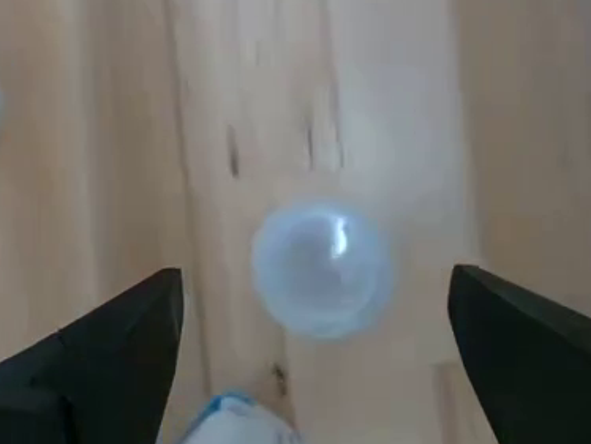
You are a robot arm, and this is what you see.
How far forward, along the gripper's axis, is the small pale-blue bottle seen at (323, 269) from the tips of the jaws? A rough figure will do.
Along the tool axis, the small pale-blue bottle seen at (323, 269) sits beyond the tool tip by 2 in.
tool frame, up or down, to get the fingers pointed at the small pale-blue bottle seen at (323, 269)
In gripper coordinates, pointing straight at the small pale-blue bottle seen at (323, 269) requires the gripper to move down.
